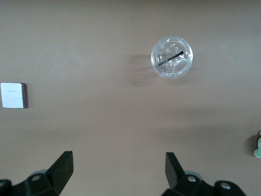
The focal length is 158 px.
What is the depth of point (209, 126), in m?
0.54
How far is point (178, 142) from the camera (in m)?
0.55
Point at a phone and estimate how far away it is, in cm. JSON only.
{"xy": [14, 95], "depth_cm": 52.8}
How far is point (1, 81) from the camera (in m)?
0.54
